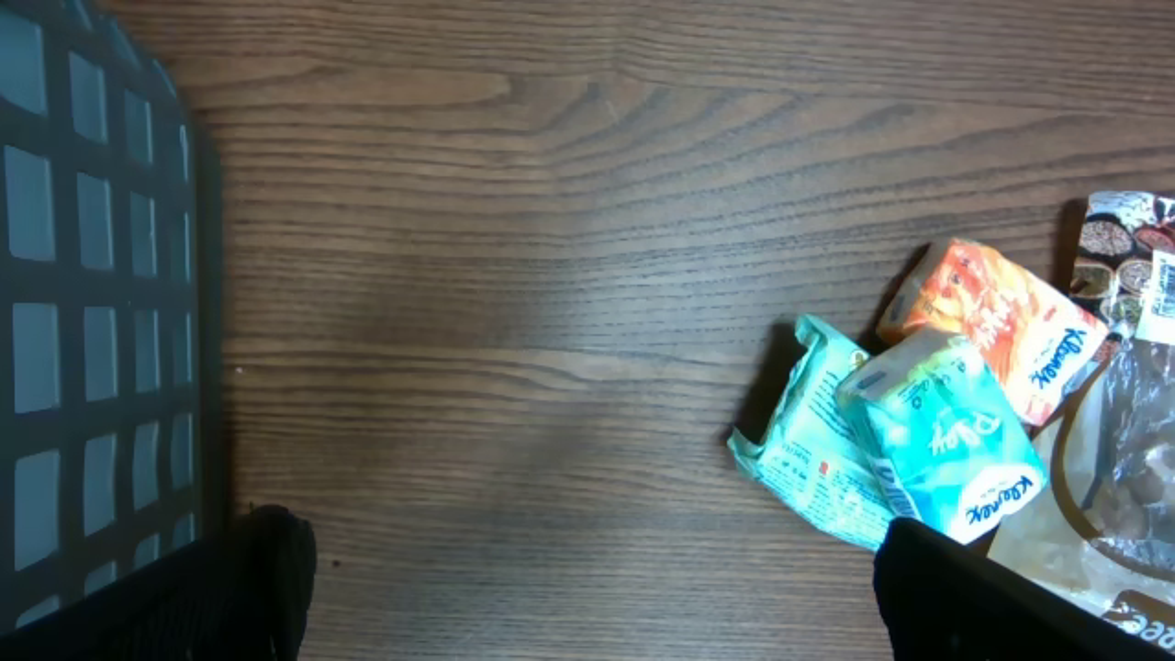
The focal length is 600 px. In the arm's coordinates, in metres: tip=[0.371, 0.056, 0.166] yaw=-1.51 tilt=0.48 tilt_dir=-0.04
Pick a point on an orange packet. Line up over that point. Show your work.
Orange packet: at (973, 294)
Where the gripper would land: (569, 414)
Gap right in the picture ~ 0.171 m
Gap up in the picture ~ 0.054 m
Picture right, in the arm's axes = (cos(yaw), sin(yaw)) = (cos(-1.51), sin(-1.51)) = (0.061, -0.998)
Picture up, in the arm's axes = (-sin(yaw), cos(yaw)) = (0.998, 0.061)
Move = gap right * picture right + gap up * picture up = 0.171 * (0.061, -0.998) + 0.054 * (0.998, 0.061) = (0.064, -0.167) m
Target = tip + move = (0.371, 0.056) + (0.064, -0.167) = (0.435, -0.111) m
Distance to move = sqrt(0.064**2 + (-0.167)**2) = 0.179 m
Lined up already (within 0.02 m)? 0.179 >= 0.02, so no
